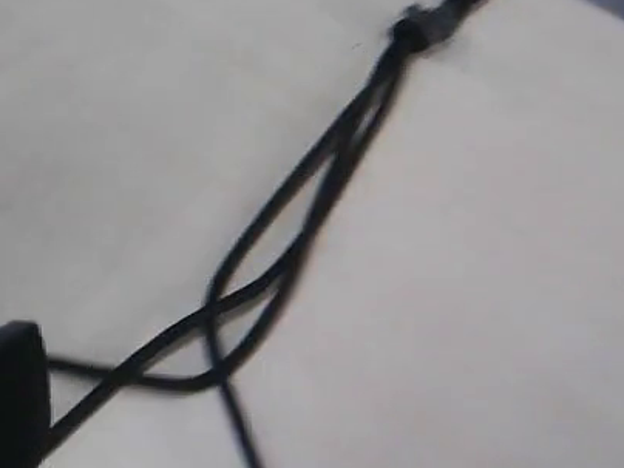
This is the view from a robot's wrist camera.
### How far off is the surface at 546,288 from whoever took this picture? Tell me briefly.
Around 39.1 cm.

### What depth does the camera see the surface at 380,428 at? Tell me briefly.
Approximately 34.1 cm.

### Answer this for the image: the surface at 335,255 closer to the camera than the surface at 84,382?
nope

### the depth at the surface at 111,430? Answer in a sentence.
I'd estimate 32.7 cm.

### Checking: how far is the surface at 403,397 from the surface at 111,430? Tell me briefly.
approx 12.7 cm

